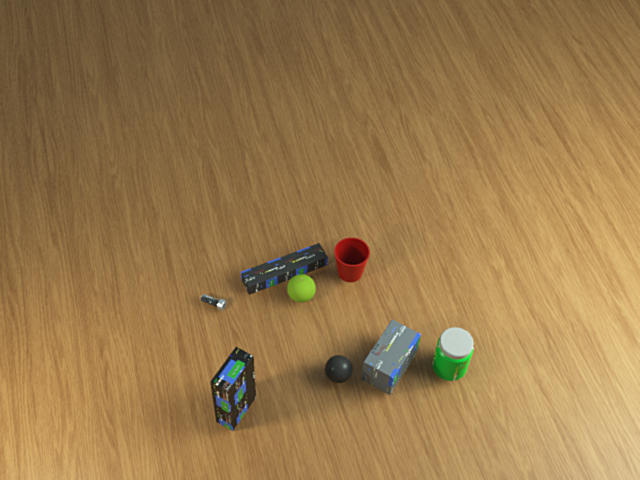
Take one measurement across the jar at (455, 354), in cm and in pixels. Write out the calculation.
Actual size ~ 6.8 cm
Opposite edges: (436, 348), (469, 359)
Size in the image = sqrt((469 - 436)**2 + (359 - 348)**2) = 35 px
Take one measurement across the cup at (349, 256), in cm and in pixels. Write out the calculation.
Actual size ~ 9.1 cm
Opposite edges: (342, 278), (357, 238)
Size in the image = sqrt((357 - 342)**2 + (278 - 238)**2) = 43 px
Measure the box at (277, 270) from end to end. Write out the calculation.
Actual size ~ 19.3 cm
Opposite edges: (244, 283), (325, 253)
Size in the image = sqrt((325 - 244)**2 + (283 - 253)**2) = 86 px
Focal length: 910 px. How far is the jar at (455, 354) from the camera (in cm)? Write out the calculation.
Depth = focal length * actual size / size in the image = 910 * 6.8 / 35 = 176.8 cm
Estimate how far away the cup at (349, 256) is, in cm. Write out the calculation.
Depth = focal length * actual size / size in the image = 910 * 9.1 / 43 = 192.6 cm
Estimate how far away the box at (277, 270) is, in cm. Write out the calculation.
Depth = focal length * actual size / size in the image = 910 * 19.3 / 86 = 204.2 cm
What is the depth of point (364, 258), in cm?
197.7
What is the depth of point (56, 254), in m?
2.015
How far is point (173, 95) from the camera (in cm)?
232.1
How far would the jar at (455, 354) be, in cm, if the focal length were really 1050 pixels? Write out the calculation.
Depth = focal length * actual size / size in the image = 1050 * 6.8 / 35 = 204.0 cm
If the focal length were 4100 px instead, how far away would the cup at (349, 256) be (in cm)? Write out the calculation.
Depth = focal length * actual size / size in the image = 4100 * 9.1 / 43 = 867.7 cm
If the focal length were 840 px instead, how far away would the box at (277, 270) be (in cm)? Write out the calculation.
Depth = focal length * actual size / size in the image = 840 * 19.3 / 86 = 188.5 cm
